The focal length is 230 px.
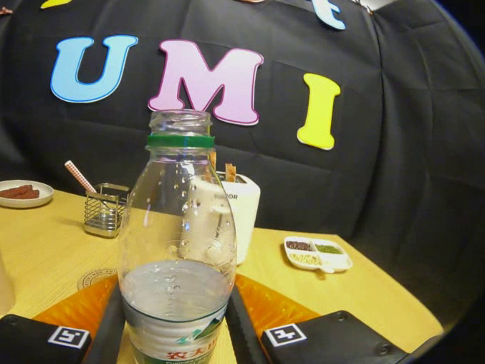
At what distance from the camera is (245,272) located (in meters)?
0.40

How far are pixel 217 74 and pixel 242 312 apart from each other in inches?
28.81

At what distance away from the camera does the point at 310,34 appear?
720 millimetres

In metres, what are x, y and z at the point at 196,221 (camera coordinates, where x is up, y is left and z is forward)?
(-0.019, 0.019, 0.095)

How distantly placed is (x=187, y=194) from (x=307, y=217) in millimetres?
781

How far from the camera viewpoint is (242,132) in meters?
0.71

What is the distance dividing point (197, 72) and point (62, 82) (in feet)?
1.60

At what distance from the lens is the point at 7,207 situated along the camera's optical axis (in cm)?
37.1

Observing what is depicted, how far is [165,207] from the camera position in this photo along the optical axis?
9.1cm

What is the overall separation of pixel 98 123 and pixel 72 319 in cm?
73.8

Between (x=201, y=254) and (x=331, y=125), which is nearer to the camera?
(x=201, y=254)

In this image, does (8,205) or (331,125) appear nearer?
(8,205)

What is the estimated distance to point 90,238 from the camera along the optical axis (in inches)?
14.65

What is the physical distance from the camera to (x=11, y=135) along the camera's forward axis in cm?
56.9

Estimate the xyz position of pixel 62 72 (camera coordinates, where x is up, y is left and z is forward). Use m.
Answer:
(0.463, 0.602, 0.566)

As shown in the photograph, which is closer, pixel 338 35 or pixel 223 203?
pixel 223 203

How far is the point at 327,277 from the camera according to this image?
408 millimetres
